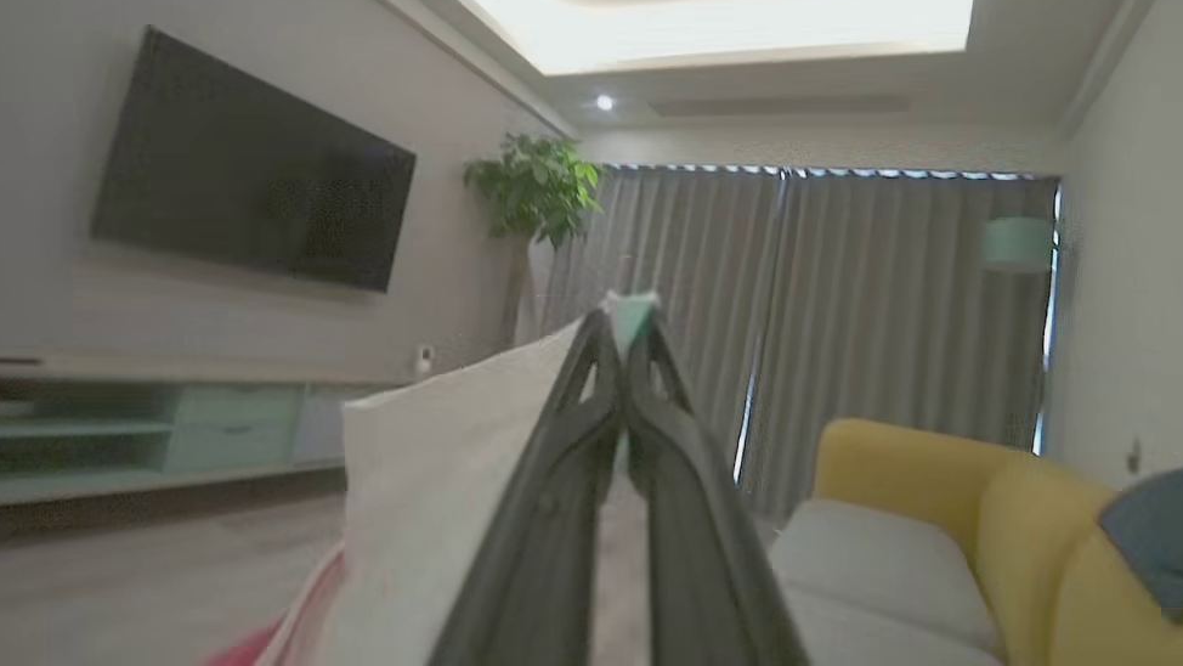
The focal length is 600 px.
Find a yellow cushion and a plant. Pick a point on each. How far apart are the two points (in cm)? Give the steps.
Yellow cushion: pixel (1040, 506), depth ≈ 138.4 cm
Plant: pixel (538, 181), depth ≈ 339.6 cm
Gap across the image ≈ 180.3 cm
Depth gap = 339.6 - 138.4 = 201.2 cm
Distance = sqrt(gap across the image^2 + depth gap^2) = sqrt(180.3^2 + 201.2^2) = 270.2 cm
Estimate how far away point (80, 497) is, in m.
1.935
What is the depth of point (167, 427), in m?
1.865
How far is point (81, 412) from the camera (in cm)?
171.8
